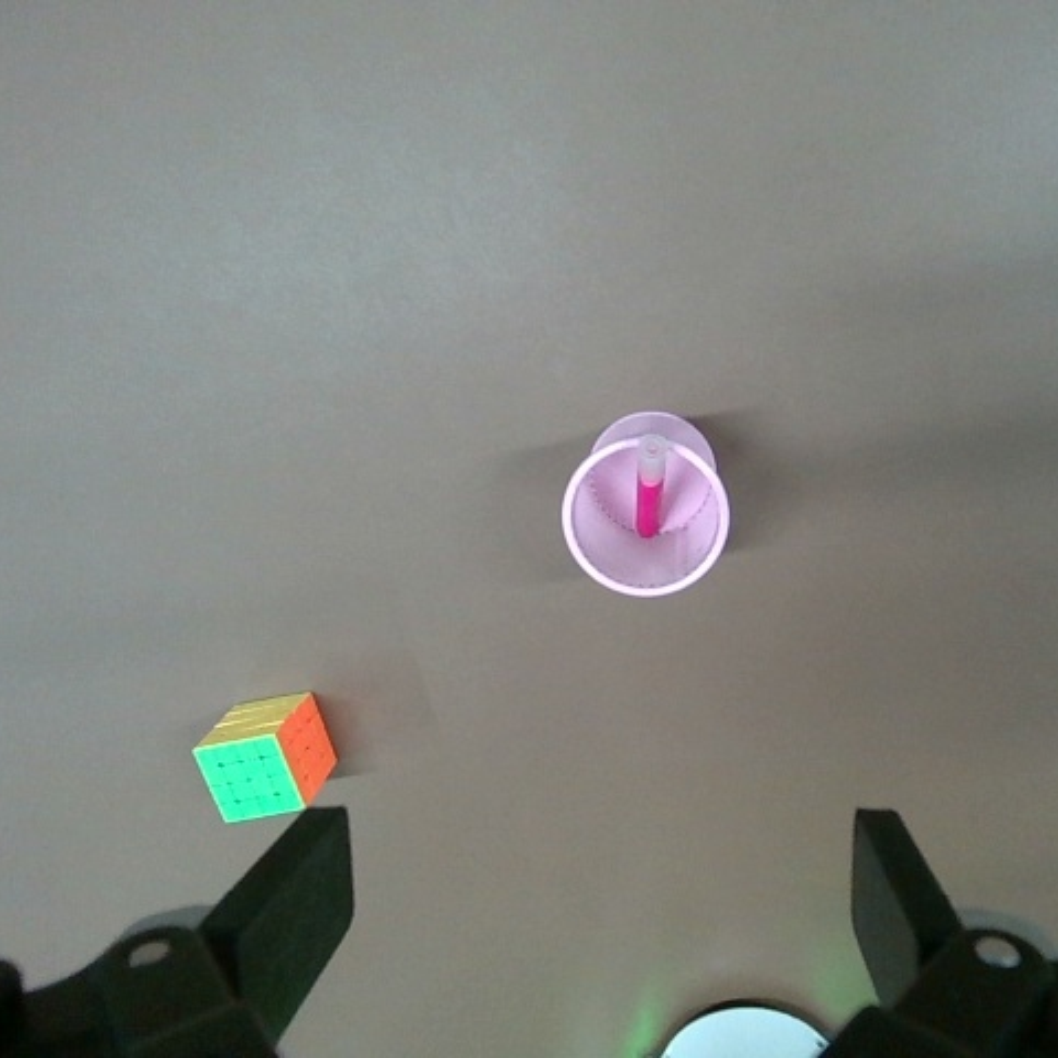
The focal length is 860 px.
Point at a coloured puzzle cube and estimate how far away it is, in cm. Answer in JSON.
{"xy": [265, 759], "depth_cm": 56.8}
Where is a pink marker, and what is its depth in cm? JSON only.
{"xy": [653, 446], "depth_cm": 44.4}
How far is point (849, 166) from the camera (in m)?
0.493
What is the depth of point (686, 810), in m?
0.635
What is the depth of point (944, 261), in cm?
50.8
